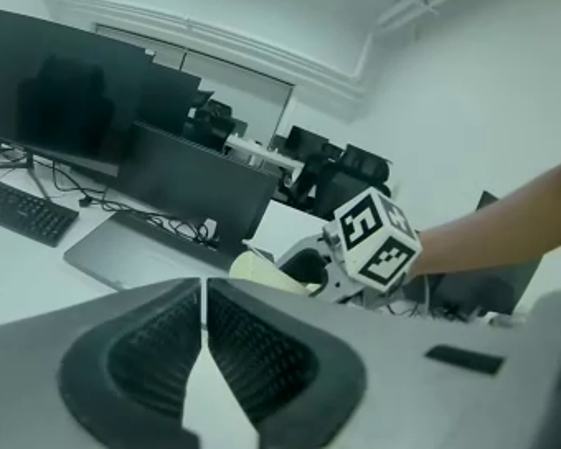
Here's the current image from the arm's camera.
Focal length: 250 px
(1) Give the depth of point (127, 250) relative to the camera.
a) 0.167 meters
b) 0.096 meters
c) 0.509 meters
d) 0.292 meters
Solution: c
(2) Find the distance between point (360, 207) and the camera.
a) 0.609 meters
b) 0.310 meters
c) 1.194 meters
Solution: b
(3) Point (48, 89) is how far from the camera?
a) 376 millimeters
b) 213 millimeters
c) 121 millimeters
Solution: a
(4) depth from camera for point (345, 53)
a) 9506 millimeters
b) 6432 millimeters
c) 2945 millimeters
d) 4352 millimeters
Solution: c
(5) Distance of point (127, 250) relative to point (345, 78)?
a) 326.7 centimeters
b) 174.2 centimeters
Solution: a
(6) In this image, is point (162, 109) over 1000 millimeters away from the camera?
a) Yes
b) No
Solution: b
